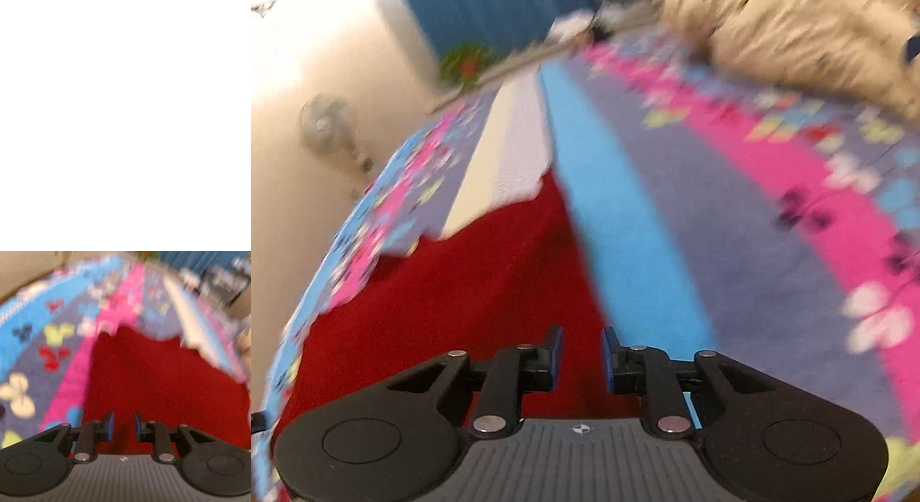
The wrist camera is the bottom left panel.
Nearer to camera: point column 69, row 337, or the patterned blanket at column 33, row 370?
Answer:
the patterned blanket at column 33, row 370
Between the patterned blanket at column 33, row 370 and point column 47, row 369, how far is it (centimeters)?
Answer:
approximately 3 centimeters
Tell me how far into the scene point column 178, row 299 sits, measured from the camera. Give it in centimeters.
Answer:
approximately 84 centimeters
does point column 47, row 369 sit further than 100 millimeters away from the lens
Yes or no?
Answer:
yes
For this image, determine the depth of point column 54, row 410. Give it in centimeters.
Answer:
approximately 20 centimeters
